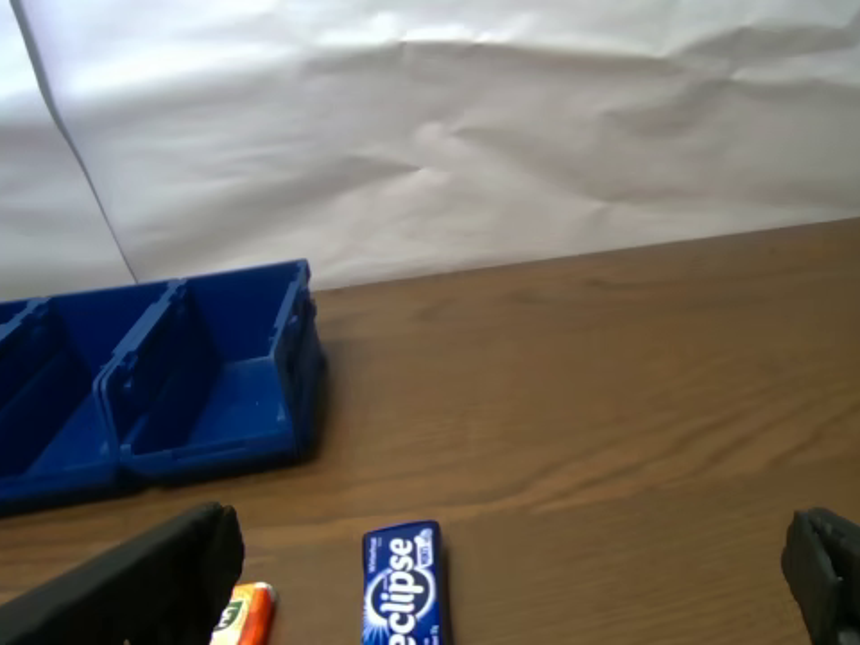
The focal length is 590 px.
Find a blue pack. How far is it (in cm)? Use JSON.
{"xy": [404, 583], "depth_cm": 26.8}
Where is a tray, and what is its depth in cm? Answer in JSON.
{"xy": [146, 387], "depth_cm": 36.7}
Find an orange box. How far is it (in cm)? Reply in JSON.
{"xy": [242, 615], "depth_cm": 26.5}
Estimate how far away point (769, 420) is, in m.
0.38
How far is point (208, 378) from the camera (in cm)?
45.5
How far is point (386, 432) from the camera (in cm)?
39.8
